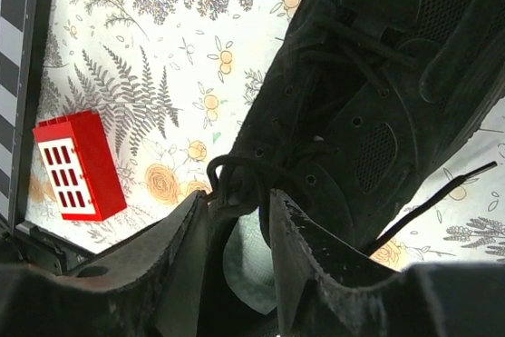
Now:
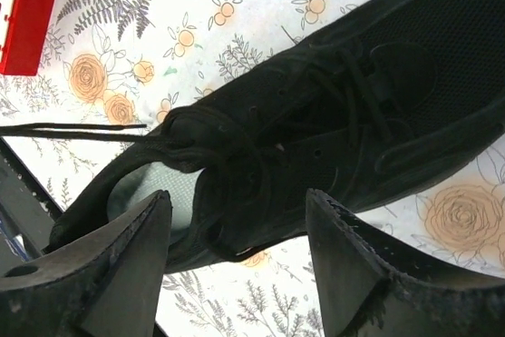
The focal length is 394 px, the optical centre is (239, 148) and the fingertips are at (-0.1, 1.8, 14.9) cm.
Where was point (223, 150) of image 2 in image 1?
[270, 172]
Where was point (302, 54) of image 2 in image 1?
[288, 46]
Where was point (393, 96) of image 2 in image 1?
[389, 24]
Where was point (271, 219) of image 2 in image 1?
[359, 208]
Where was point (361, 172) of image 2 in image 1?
[413, 112]
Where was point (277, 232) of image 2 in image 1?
[378, 219]
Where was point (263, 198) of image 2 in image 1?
[333, 192]
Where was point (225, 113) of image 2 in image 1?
[253, 139]
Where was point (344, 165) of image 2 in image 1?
[391, 116]
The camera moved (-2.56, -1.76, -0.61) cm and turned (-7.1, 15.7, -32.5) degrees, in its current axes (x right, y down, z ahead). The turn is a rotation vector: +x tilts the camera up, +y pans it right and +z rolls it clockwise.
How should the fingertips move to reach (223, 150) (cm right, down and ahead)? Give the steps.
In image 1: (270, 172)
Lens distortion: small
Without the rotation = (270, 172) rotated by (7.1, -15.7, 32.5) degrees = (162, 108)
Disparity in x = 162 - 223 = -61 px
Pixels from centre = 162 - 239 = -77 px
Depth = (focal length × move right - pixels from centre × move ahead) / disparity = (394 × (-2.56) - (-77) × (-0.61)) / (-61) = (-1008.64 - 46.97) / (-61) = -1055.61 / (-61) = 17.3 cm
Right of the camera = (x - centre x) × depth / focal length = (223 - 239) × 17.3 / 394 = -0.7 cm
Down from the camera = (y - centre y) × depth / focal length = (150 - 148) × 17.3 / 394 = 0.1 cm
From the fingertips = (right, down, depth) - fingertips = (-0.7, 0.1, 17.3) - (-0.1, 1.8, 14.9) = (-0.6, -1.7, 2.4) cm
Between the fingers? no
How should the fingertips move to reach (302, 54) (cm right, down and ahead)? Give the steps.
In image 1: (288, 46)
Lens distortion: small
Without the rotation = (288, 46) rotated by (7.1, -15.7, 32.5) degrees = (247, 10)
Disparity in x = 247 - 302 = -55 px
Pixels from centre = 247 - 239 = 8 px
Depth = (focal length × move right - pixels from centre × move ahead) / disparity = (394 × (-2.56) - 8 × (-0.61)) / (-55) = (-1008.64 - (-4.88)) / (-55) = -1003.76 / (-55) = 18.3 cm
Right of the camera = (x - centre x) × depth / focal length = (302 - 239) × 18.3 / 394 = 2.9 cm
Down from the camera = (y - centre y) × depth / focal length = (54 - 148) × 18.3 / 394 = -4.4 cm
From the fingertips = (right, down, depth) - fingertips = (2.9, -4.4, 18.3) - (-0.1, 1.8, 14.9) = (3.0, -6.2, 3.4) cm
Between the fingers? no
